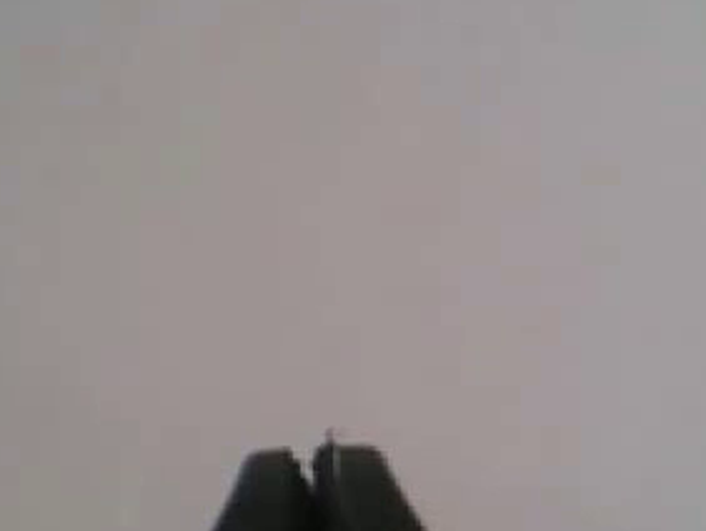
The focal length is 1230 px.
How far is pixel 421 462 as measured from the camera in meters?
0.688

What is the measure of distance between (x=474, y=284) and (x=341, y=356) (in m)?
0.082

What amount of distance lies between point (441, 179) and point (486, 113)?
0.136 ft

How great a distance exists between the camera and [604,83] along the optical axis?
657 millimetres

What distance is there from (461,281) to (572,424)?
107mm

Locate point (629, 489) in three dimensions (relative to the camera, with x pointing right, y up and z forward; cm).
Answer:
(15.7, -12.7, 71.9)

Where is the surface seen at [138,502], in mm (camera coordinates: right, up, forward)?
(-116, -128, 668)

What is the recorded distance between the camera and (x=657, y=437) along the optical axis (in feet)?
2.341

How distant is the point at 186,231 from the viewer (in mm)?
638

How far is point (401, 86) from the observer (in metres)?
0.637

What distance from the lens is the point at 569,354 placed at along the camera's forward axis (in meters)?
0.692

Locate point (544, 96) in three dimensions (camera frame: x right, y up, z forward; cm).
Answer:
(10.1, 8.9, 65.3)

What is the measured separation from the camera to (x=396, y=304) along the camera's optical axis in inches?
26.28

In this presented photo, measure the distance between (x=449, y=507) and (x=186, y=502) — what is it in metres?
0.146

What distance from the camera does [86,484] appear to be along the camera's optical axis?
0.662 metres

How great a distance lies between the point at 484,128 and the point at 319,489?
0.557 metres

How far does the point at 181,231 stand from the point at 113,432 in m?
0.115

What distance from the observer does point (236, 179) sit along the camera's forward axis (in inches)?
25.02
